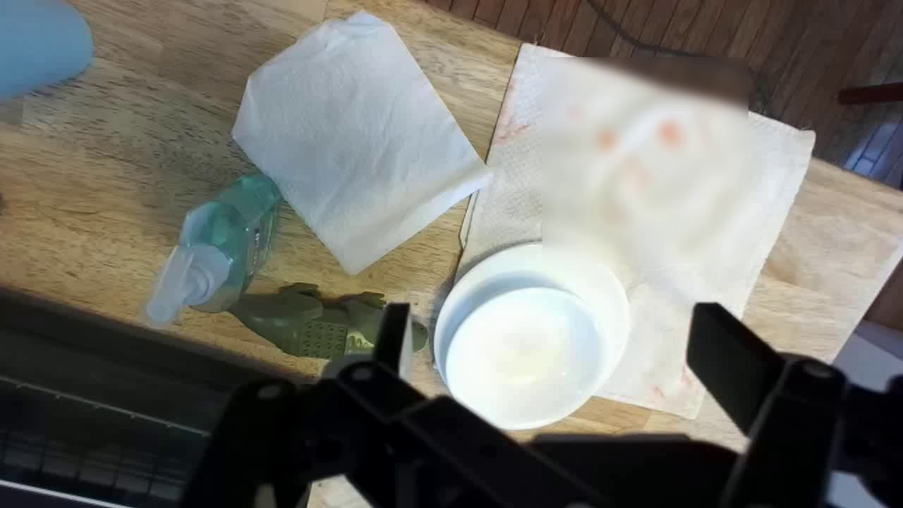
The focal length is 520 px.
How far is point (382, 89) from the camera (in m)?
0.385
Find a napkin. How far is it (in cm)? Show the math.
Location: (346, 131)
Edge pixels: (288, 48), (417, 231)
Apparent size = sqrt((417 - 288)**2 + (231 - 48)**2) = 224 px
Actual size ~ 16.4 cm
Distance from the camera = focal length * actual size / apparent size = 520 * 16.4 / 224 = 38.1 cm
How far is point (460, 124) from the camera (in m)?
0.402
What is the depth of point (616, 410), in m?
0.518
